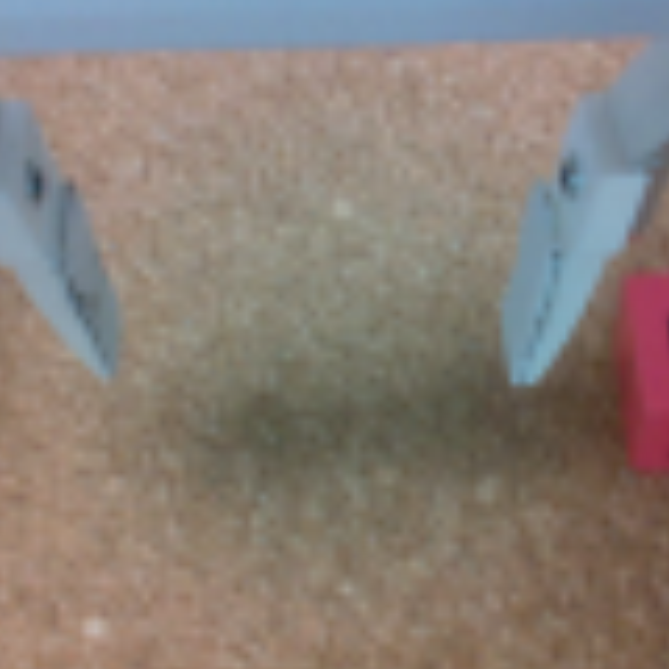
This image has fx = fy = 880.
Prompt: Find the pink block and give the pixel.
Response: column 656, row 372

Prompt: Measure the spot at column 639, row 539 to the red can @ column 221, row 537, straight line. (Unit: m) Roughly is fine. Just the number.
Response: Not visible

